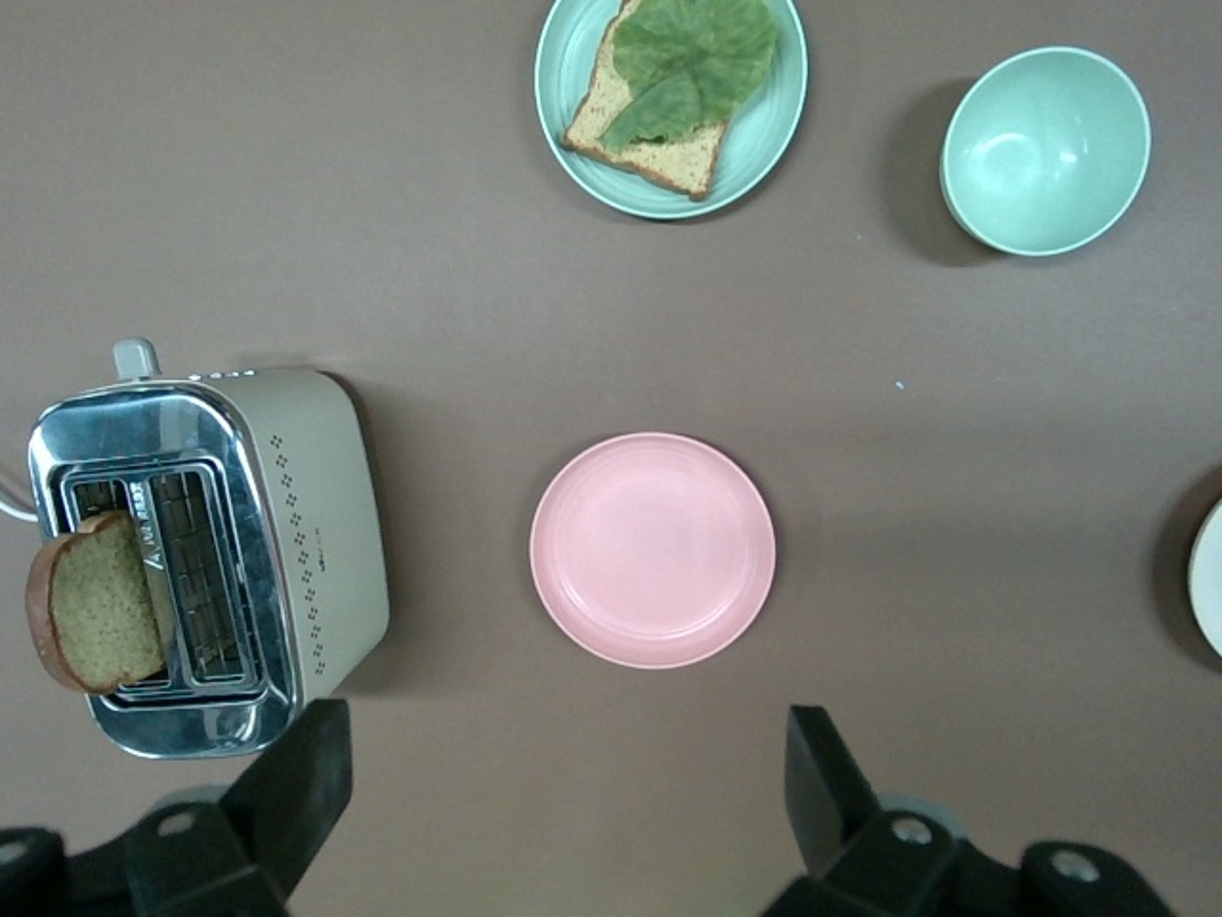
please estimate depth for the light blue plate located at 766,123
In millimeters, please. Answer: ~550 mm
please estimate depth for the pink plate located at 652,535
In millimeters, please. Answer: ~619 mm
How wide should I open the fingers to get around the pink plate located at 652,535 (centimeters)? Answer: ~19.9 cm
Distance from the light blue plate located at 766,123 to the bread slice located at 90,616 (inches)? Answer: ~22.1 in
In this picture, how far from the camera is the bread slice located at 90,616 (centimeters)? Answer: ~44.0 cm
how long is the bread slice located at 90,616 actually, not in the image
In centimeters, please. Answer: ~10.2 cm
